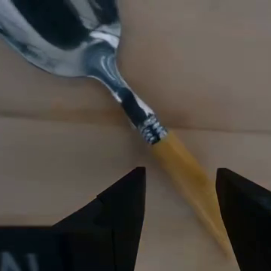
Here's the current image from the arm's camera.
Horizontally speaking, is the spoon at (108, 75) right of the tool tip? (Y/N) N
